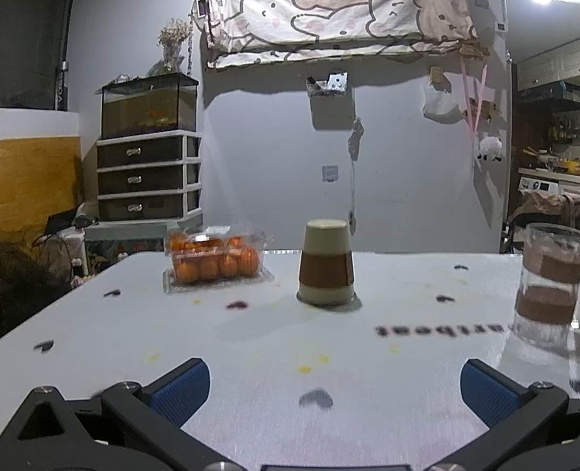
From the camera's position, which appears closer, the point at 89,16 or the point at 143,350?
the point at 143,350

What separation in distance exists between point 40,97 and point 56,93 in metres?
0.10

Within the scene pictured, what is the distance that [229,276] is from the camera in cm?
62.8

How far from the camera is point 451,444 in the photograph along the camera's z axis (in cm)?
22.9

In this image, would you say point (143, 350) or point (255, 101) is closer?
point (143, 350)

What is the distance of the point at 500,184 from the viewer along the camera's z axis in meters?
1.27

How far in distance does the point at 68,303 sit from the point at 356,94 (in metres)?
1.12

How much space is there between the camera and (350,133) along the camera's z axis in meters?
1.31

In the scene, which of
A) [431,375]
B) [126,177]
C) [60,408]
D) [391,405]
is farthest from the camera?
[126,177]

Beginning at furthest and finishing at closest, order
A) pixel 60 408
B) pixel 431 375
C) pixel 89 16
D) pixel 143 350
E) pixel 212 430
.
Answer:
pixel 89 16, pixel 143 350, pixel 431 375, pixel 212 430, pixel 60 408

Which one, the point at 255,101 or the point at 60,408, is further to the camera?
the point at 255,101

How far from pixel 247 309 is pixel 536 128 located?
378.7cm

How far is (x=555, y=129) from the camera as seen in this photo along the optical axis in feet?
9.77

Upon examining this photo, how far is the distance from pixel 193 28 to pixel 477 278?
1314mm

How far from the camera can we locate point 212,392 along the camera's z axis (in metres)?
0.32

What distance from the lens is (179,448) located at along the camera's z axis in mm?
67

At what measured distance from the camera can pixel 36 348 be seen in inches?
15.10

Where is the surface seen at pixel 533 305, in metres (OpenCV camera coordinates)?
(0.268, 0.073, 0.353)

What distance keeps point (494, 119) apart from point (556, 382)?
1203 mm

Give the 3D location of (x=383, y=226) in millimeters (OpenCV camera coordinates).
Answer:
(336, -35, 1357)

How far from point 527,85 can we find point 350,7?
267.2cm

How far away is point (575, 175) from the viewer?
7.733 ft

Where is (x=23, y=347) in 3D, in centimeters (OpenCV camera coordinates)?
(-34.7, 12.9, 38.3)
